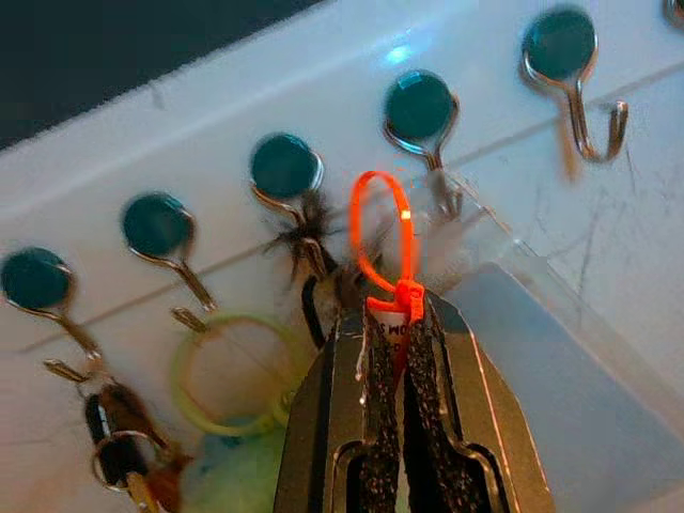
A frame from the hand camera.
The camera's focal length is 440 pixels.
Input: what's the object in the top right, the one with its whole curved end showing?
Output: It's a metal hook with a round coloured top, fixed to the white surface.
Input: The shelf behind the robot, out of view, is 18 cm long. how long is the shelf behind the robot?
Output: 18 cm
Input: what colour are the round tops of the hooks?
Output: dark teal
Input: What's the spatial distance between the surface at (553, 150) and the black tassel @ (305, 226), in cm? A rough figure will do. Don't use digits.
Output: eight centimetres
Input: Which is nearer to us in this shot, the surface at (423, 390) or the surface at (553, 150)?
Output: the surface at (423, 390)
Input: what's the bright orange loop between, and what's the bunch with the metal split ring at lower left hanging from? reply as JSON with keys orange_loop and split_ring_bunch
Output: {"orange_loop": "between the gripper jaws", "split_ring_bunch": "hanging from the leftmost hook"}
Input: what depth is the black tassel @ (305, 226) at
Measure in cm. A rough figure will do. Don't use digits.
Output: fourteen centimetres
